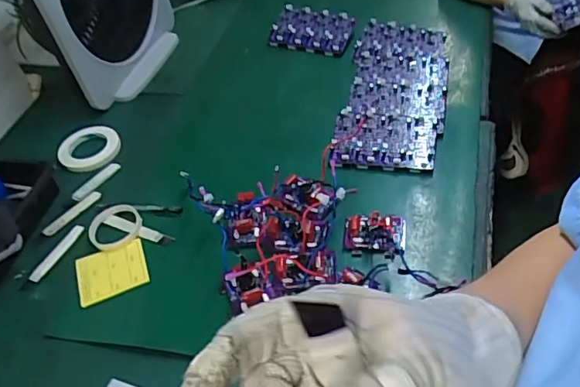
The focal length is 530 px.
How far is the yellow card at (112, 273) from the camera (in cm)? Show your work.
Edge pixels: (77, 284), (146, 261)
True span ≈ 11.8 cm
Apparent span = √((146 − 77)² + (284 − 261)²) = 73 px
Depth = focal length × true span / apparent span = 530 × 11.8 / 73 = 85.7 cm
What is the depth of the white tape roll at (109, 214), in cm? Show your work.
Edge pixels: (88, 227), (141, 227)
True span ≈ 9.0 cm
Apparent span = 141 − 88 = 53 px
Depth = focal length × true span / apparent span = 530 × 9.0 / 53 = 90.0 cm
